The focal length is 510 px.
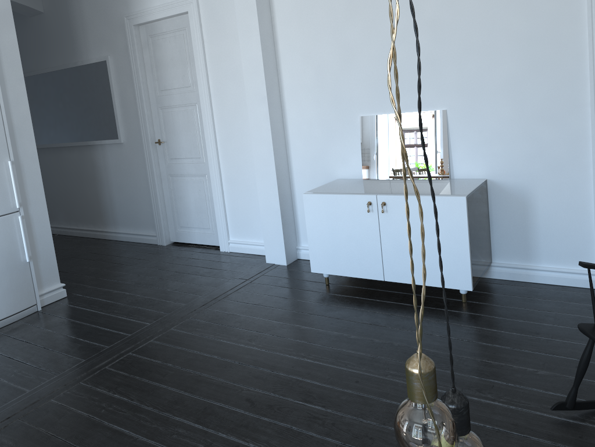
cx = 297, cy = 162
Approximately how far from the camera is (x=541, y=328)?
9.57ft

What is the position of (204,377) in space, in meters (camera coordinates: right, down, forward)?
(-0.51, 1.17, 2.80)

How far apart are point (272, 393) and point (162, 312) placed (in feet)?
4.82

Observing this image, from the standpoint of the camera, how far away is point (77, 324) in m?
3.71

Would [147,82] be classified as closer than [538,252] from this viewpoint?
No

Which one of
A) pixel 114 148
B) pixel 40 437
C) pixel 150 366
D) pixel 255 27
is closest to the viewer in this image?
pixel 40 437

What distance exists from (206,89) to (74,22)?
211cm

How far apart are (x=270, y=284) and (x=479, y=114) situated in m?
2.04

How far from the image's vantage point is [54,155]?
6481 mm

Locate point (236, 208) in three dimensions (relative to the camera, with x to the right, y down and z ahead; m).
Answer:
(-0.59, 0.45, 4.95)

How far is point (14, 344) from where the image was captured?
11.4ft

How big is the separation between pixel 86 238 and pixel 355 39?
4292 millimetres

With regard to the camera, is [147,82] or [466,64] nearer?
[466,64]

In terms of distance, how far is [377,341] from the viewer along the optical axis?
298cm

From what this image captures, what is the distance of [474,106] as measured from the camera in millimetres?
3583

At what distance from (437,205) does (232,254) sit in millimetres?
2381

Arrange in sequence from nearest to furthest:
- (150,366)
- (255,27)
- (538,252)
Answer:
(150,366) < (538,252) < (255,27)

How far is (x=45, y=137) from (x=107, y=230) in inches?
59.3

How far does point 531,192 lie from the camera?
11.4 ft

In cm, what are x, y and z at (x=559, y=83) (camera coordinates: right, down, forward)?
(167, -50, 327)

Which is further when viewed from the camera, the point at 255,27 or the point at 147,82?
the point at 147,82

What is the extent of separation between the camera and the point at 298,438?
2213 mm

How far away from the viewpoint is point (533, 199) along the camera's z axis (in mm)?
3475
